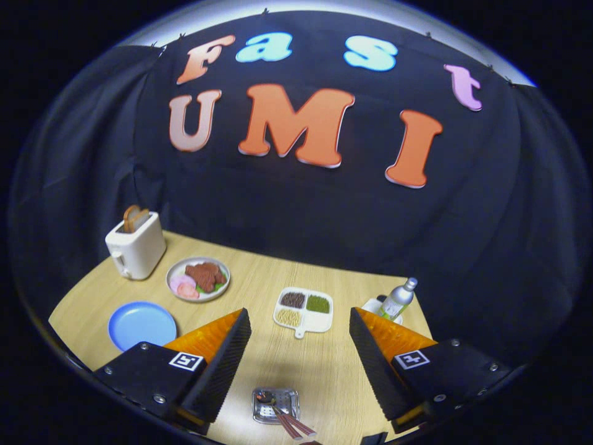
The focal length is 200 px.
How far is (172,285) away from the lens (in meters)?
0.481

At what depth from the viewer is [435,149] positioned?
0.482 m

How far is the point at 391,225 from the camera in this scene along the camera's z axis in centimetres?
64.1

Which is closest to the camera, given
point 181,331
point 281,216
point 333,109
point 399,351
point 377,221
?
point 399,351

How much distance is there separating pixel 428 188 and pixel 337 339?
0.574 m

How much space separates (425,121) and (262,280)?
765 mm

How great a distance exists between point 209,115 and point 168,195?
467mm

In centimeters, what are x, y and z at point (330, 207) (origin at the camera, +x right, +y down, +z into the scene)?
(11.4, -5.6, 66.4)

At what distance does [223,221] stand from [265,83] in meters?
0.617

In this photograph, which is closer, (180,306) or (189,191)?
(180,306)

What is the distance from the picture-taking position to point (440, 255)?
63.8cm

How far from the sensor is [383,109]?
1.543 ft

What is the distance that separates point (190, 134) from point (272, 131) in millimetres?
348

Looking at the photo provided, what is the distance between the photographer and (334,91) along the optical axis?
0.471 meters

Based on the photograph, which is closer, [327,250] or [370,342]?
[370,342]

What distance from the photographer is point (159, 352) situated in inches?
2.34

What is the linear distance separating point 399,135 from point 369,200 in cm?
26.0

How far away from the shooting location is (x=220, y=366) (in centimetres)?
7.0

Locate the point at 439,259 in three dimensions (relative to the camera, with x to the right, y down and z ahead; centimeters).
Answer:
(56.6, 16.1, 64.6)

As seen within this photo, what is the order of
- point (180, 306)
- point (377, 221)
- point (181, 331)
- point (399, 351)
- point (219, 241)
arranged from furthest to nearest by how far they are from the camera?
point (219, 241)
point (377, 221)
point (180, 306)
point (181, 331)
point (399, 351)

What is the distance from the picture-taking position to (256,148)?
62.0cm

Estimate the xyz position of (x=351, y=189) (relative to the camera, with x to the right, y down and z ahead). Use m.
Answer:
(0.172, -0.121, 0.617)

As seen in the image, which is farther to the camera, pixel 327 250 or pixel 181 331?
pixel 327 250
